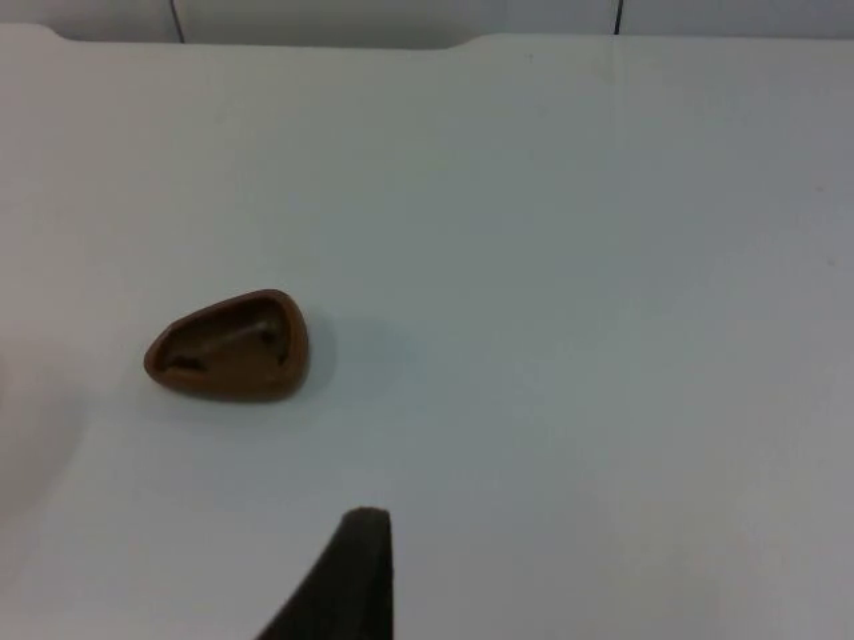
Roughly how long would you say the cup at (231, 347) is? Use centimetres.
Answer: Roughly 9.4 centimetres at its longest.
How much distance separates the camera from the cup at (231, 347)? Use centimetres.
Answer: 50.0 centimetres, roughly.
